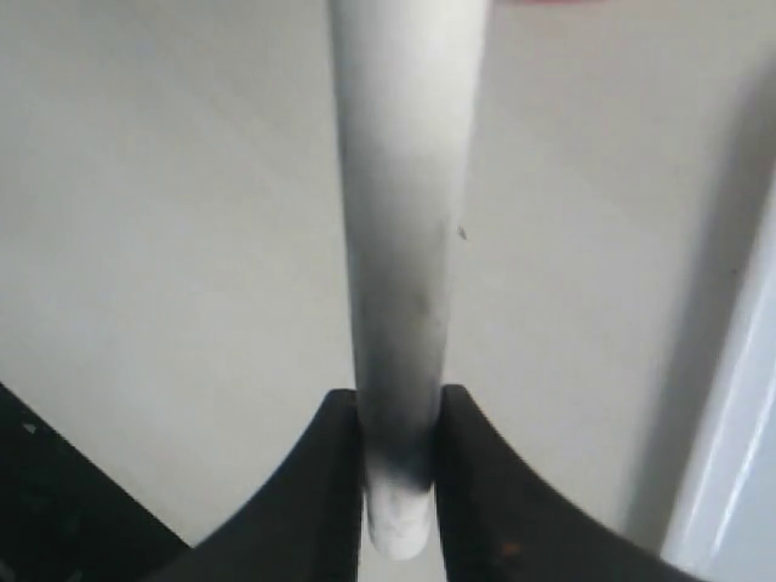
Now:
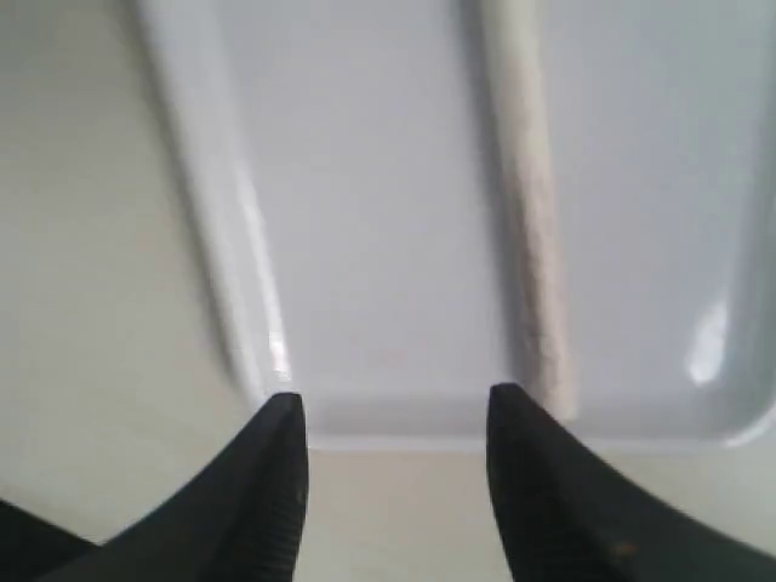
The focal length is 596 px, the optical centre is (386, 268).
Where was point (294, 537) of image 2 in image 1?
on the gripper
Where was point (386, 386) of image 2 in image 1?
out of view
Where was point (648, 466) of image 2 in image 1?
out of view
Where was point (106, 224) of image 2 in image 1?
hidden
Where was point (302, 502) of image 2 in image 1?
on the gripper
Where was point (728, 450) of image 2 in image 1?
out of view
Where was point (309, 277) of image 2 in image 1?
out of view
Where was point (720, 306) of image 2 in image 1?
out of view
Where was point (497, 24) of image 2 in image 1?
out of view
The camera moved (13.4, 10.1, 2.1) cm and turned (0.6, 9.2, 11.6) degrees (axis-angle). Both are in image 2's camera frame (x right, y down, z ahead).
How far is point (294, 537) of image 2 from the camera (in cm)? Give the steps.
Match in image 1: it moves with the camera, so can't triangulate
Depth ~ 10.5 cm
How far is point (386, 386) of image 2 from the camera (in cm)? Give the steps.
Match in image 1: out of view, so can't triangulate
Depth ~ 23.1 cm
